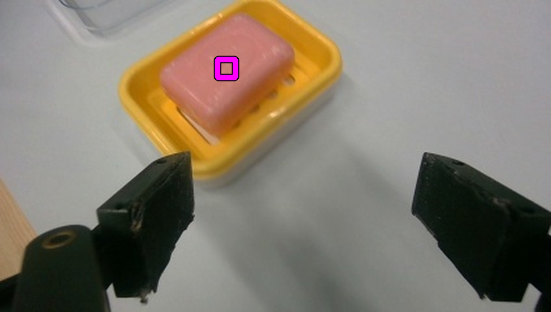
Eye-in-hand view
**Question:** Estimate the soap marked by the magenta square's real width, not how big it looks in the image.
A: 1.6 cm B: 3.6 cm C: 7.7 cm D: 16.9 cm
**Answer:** C

